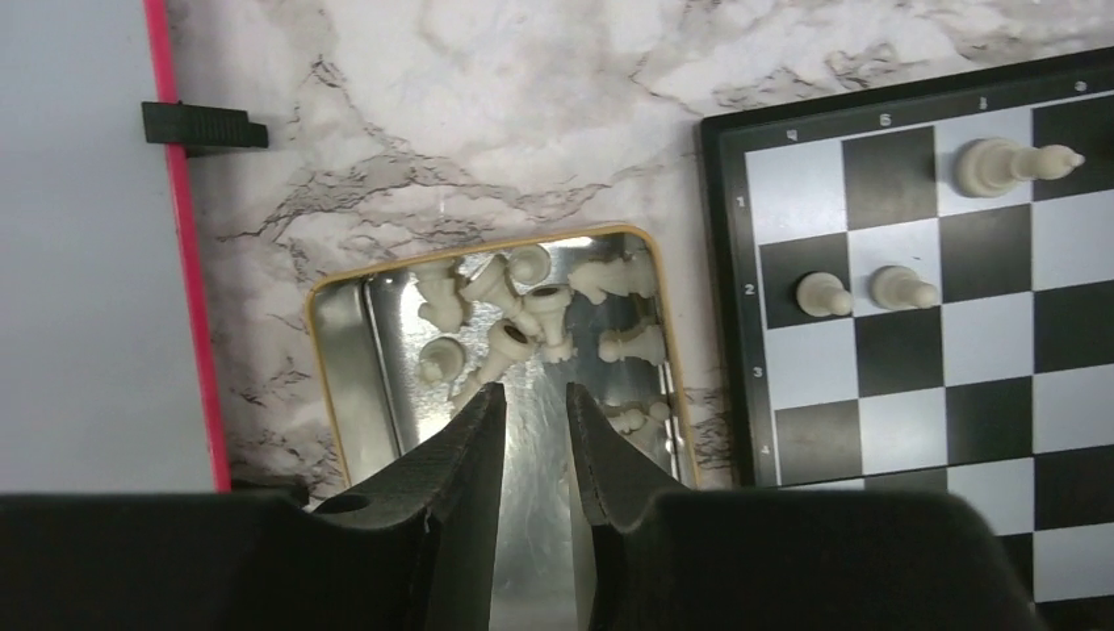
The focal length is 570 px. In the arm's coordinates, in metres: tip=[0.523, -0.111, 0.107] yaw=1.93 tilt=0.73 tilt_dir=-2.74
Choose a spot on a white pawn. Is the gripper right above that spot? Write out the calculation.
White pawn: pixel (821, 295)
Where the gripper would land: (548, 344)
Offset right in the image: about 0.097 m
Offset up in the image: about 0.021 m
Image right, in the arm's axes = (cos(yaw), sin(yaw)) = (cos(1.93), sin(1.93)) = (-0.352, 0.936)
Image up, in the arm's axes = (-sin(yaw), cos(yaw)) = (-0.936, -0.352)
Move = offset right * image right + offset up * image up = 0.097 * (-0.352, 0.936) + 0.021 * (-0.936, -0.352) = (-0.054, 0.083) m
New position = tip + move = (0.523, -0.111) + (-0.054, 0.083) = (0.469, -0.028) m
Distance to move = sqrt((-0.054)^2 + 0.083^2) = 0.099 m
Lined up (within 0.02 m)? 0.099 >= 0.02, so no
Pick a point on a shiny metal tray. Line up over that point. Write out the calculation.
Shiny metal tray: pixel (388, 410)
Where the gripper would land: (548, 344)
Offset right in the image: about -0.068 m
Offset up in the image: about -0.031 m
Image right, in the arm's axes = (cos(yaw), sin(yaw)) = (cos(1.93), sin(1.93)) = (-0.352, 0.936)
Image up, in the arm's axes = (-sin(yaw), cos(yaw)) = (-0.936, -0.352)
Move = offset right * image right + offset up * image up = -0.068 * (-0.352, 0.936) + (-0.031) * (-0.936, -0.352) = (0.053, -0.053) m
New position = tip + move = (0.523, -0.111) + (0.053, -0.053) = (0.576, -0.164) m
Distance to move = sqrt(0.053^2 + (-0.053)^2) = 0.075 m
Already lined up (within 0.02 m)? 0.075 >= 0.02, so no
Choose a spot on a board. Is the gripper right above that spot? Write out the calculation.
Board: pixel (949, 397)
Where the gripper would land: (548, 344)
Offset right in the image: about 0.151 m
Offset up in the image: about -0.018 m
Image right, in the arm's axes = (cos(yaw), sin(yaw)) = (cos(1.93), sin(1.93)) = (-0.352, 0.936)
Image up, in the arm's axes = (-sin(yaw), cos(yaw)) = (-0.936, -0.352)
Move = offset right * image right + offset up * image up = 0.151 * (-0.352, 0.936) + (-0.018) * (-0.936, -0.352) = (-0.036, 0.148) m
New position = tip + move = (0.523, -0.111) + (-0.036, 0.148) = (0.487, 0.037) m
Distance to move = sqrt((-0.036)^2 + 0.148^2) = 0.152 m
Lined up (within 0.02 m)? 0.152 >= 0.02, so no
